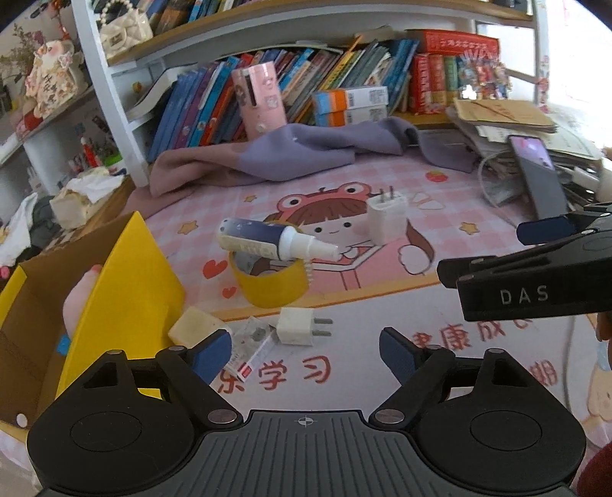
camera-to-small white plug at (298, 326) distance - 229 mm.
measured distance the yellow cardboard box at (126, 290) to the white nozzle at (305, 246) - 157 mm.
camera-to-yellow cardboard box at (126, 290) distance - 197 mm.
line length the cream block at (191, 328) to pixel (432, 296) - 225 mm.
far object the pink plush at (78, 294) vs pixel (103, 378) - The pink plush at (78, 294).
